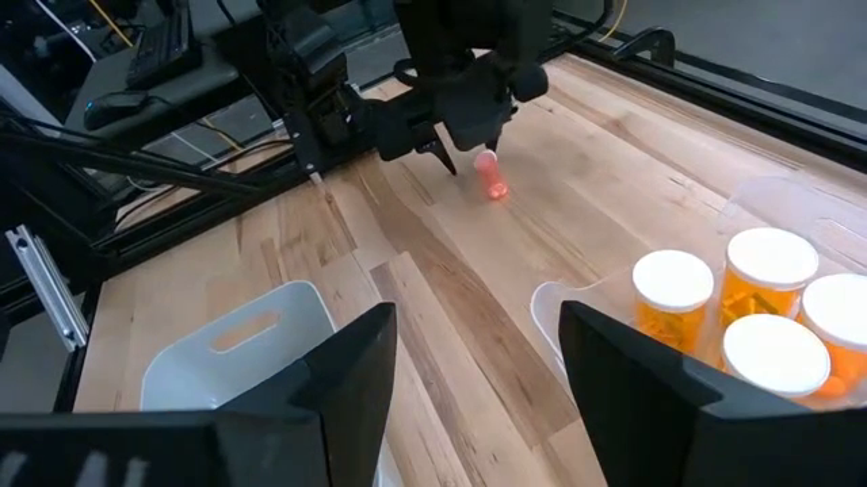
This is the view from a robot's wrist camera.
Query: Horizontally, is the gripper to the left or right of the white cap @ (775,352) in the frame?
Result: Left
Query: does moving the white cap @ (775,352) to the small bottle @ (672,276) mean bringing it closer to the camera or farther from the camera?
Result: Farther
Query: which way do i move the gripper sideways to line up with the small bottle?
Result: Right
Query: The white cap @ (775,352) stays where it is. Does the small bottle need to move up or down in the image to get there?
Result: Down
